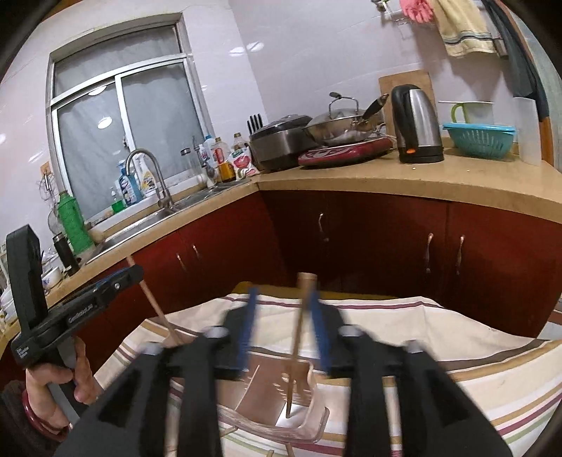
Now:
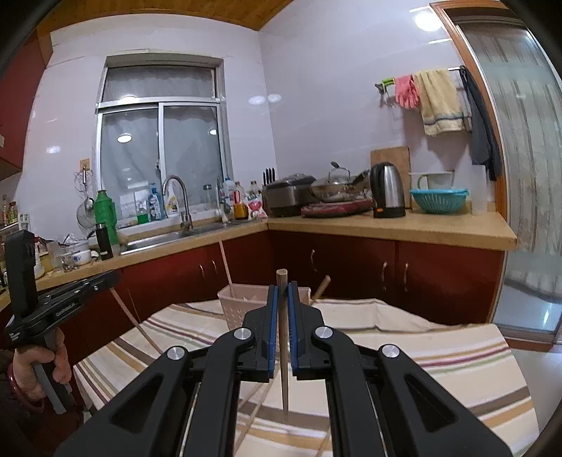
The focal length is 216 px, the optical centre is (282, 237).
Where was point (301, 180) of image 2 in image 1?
[293, 121]
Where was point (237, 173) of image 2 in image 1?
[217, 128]
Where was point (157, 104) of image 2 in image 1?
[113, 78]
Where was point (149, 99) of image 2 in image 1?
[104, 75]
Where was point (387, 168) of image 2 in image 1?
[413, 91]
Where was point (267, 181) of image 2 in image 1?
[253, 130]
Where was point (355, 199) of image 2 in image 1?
[368, 138]
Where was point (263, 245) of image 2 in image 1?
[256, 211]
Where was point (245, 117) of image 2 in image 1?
[218, 65]
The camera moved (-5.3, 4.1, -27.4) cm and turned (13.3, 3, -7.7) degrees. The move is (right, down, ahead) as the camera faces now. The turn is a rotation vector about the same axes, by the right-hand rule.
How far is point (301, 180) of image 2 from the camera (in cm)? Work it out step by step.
Same point in image 1: (293, 121)
Lens distortion: too large to triangulate
Depth ≈ 126.0 cm
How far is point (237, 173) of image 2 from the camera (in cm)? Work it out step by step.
Same point in image 1: (217, 128)
Lens distortion: too large to triangulate
Depth ≈ 165.9 cm
